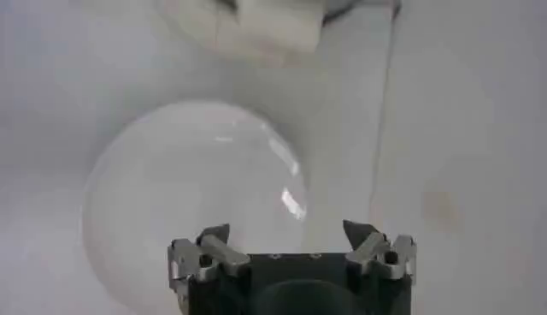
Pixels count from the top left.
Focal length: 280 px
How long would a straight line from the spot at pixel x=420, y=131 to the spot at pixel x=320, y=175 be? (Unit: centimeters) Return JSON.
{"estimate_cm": 18.5}
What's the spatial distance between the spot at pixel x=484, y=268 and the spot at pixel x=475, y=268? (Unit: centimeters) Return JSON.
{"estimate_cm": 1.1}
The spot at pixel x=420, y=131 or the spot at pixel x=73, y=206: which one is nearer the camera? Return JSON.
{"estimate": "spot at pixel x=73, y=206"}
